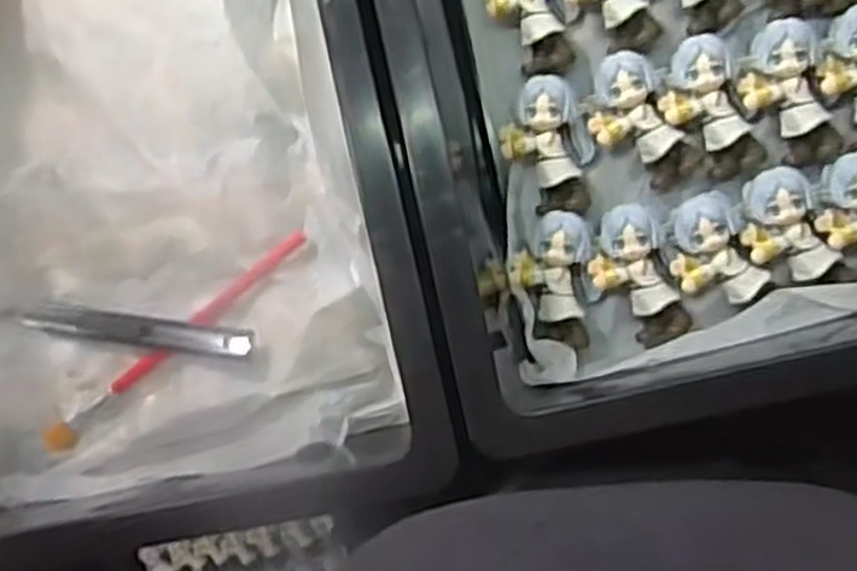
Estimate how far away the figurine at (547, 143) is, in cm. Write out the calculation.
Opposite edges: (529, 78), (584, 212)
Physical span parallel to the image plane ≈ 6.8 cm
Span in the image = sqrt((584 - 529)^2 + (212 - 78)^2) = 145 px
Focal length ≈ 880 px
Depth = focal length * physical span / span in the image = 880 * 6.8 / 145 = 41.3 cm
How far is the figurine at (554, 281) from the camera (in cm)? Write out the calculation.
Opposite edges: (553, 210), (549, 340)
Physical span parallel to the image plane ≈ 6.0 cm
Span in the image = sqrt((553 - 549)^2 + (340 - 210)^2) = 130 px
Depth = focal length * physical span / span in the image = 880 * 6.0 / 130 = 40.6 cm
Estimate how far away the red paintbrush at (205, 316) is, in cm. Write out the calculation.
Opposite edges: (46, 450), (307, 238)
Physical span parallel to the image plane ≈ 16.2 cm
Span in the image = sqrt((307 - 46)^2 + (450 - 238)^2) = 336 px
Depth = focal length * physical span / span in the image = 880 * 16.2 / 336 = 42.4 cm
